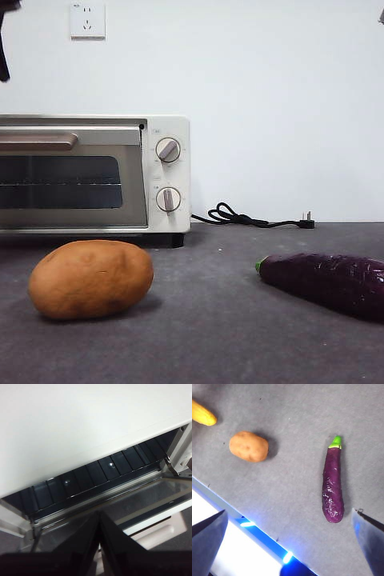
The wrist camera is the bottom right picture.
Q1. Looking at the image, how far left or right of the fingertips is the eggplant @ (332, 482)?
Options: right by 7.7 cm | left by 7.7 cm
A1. right by 7.7 cm

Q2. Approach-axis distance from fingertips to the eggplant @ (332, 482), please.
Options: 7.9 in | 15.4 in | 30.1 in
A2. 7.9 in

